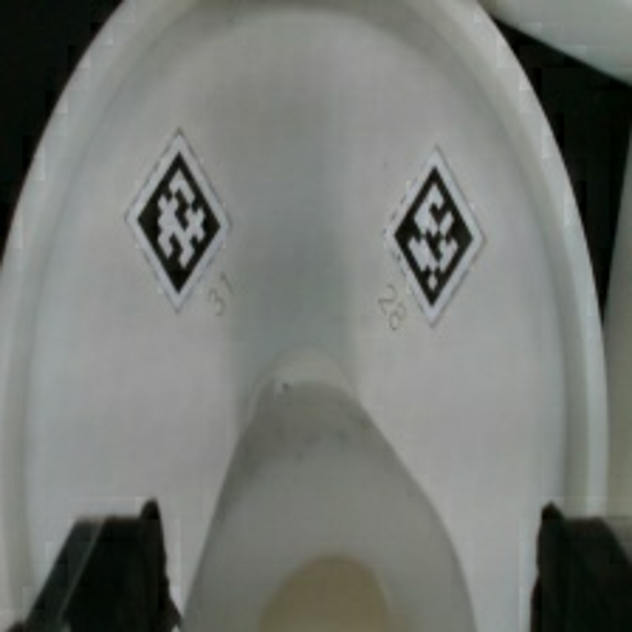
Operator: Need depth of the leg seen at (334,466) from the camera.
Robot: 6.3 centimetres.
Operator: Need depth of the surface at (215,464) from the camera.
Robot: 15.4 centimetres.
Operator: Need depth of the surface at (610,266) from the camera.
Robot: 16.0 centimetres.
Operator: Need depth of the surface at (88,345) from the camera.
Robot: 15.1 centimetres.
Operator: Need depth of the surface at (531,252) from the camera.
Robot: 15.7 centimetres.
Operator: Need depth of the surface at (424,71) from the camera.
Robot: 15.4 centimetres.
